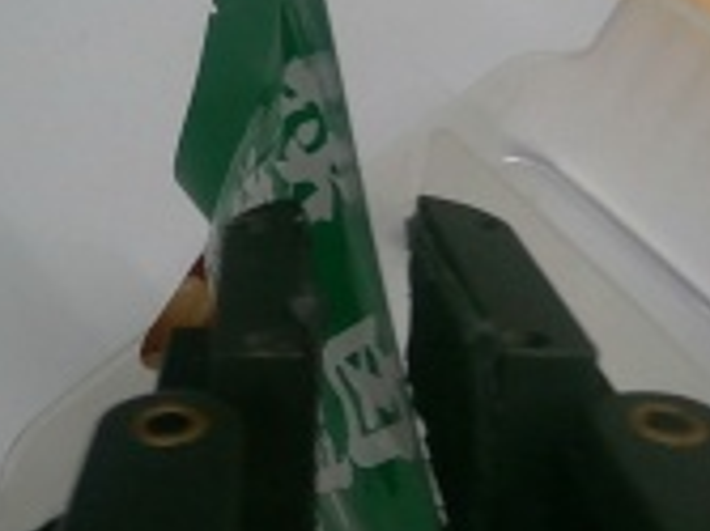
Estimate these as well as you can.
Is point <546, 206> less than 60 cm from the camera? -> yes
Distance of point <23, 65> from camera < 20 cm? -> no
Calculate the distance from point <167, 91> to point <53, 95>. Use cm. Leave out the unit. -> 4.5
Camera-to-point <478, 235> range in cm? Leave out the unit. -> 10.3
